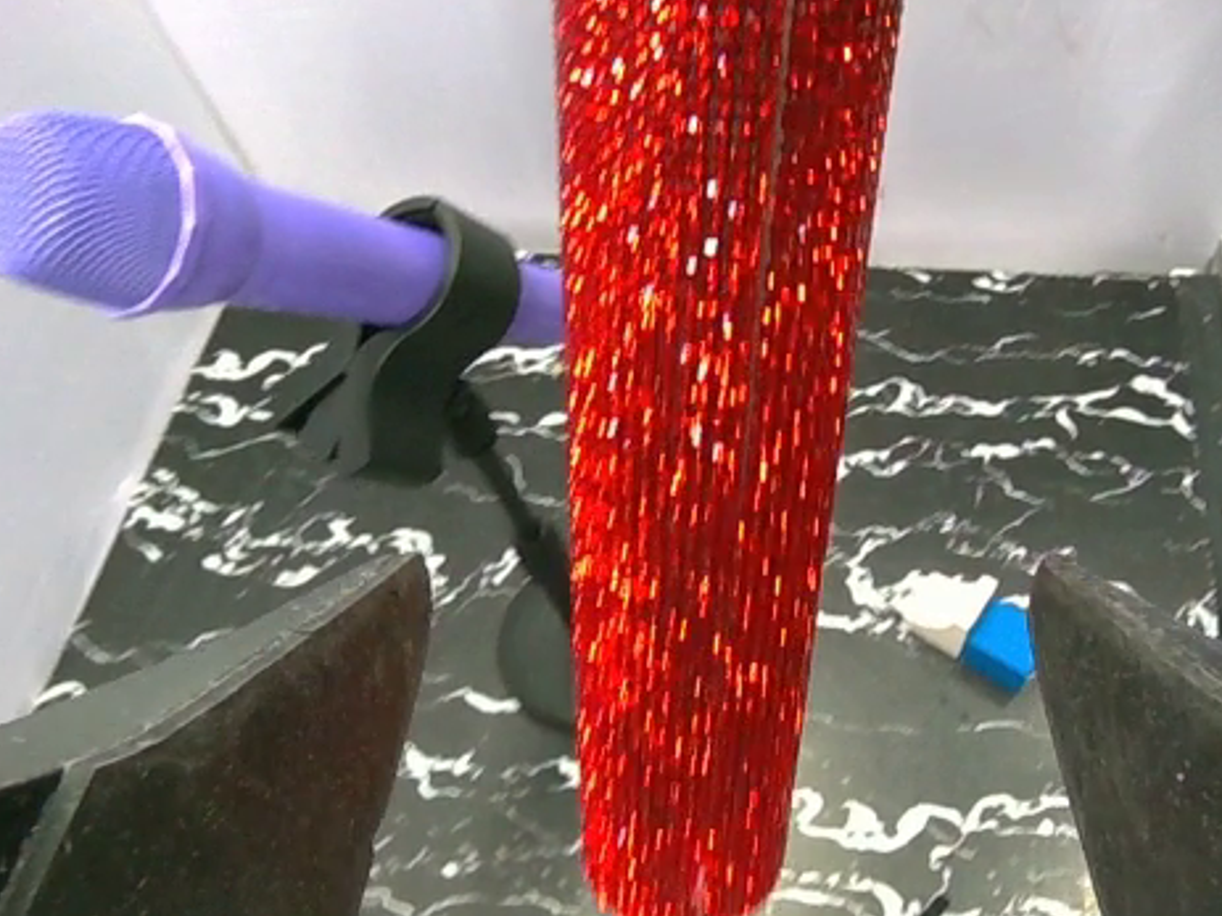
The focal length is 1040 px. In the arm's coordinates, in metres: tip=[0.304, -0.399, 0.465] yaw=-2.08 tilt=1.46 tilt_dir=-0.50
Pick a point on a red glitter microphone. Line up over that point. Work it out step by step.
Red glitter microphone: pixel (692, 344)
Where the gripper would land: (727, 583)
Gap right in the picture ≈ -0.002 m
Gap up in the picture ≈ 0.014 m
Picture right, in the arm's axes = (cos(yaw), sin(yaw)) = (cos(-2.08), sin(-2.08)) = (-0.487, -0.873)
Picture up, in the arm's axes = (-sin(yaw), cos(yaw)) = (0.873, -0.487)
Move = gap right × picture right + gap up × picture up = -0.002 × (-0.487, -0.873) + 0.014 × (0.873, -0.487) = (0.013, -0.005) m
Goal = tip + move = (0.304, -0.399) + (0.013, -0.005) = (0.317, -0.404) m
Length of the move = √(0.013² + (-0.005)²) = 0.014 m
Already lined up (within 0.02 m)? 0.014 < 0.02, so yes
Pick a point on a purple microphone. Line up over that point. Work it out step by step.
Purple microphone: pixel (112, 212)
Where the gripper would land: (727, 583)
Gap right in the picture ≈ -0.146 m
Gap up in the picture ≈ 0.111 m
Picture right, in the arm's axes = (cos(yaw), sin(yaw)) = (cos(-2.08), sin(-2.08)) = (-0.487, -0.873)
Picture up, in the arm's axes = (-sin(yaw), cos(yaw)) = (0.873, -0.487)
Move = gap right × picture right + gap up × picture up = -0.146 × (-0.487, -0.873) + 0.111 × (0.873, -0.487) = (0.168, 0.073) m
Goal = tip + move = (0.304, -0.399) + (0.168, 0.073) = (0.472, -0.326) m
Length of the move = √(0.168² + 0.073²) = 0.183 m
Already lined up (within 0.02 m)? 0.183 ≥ 0.02, so no
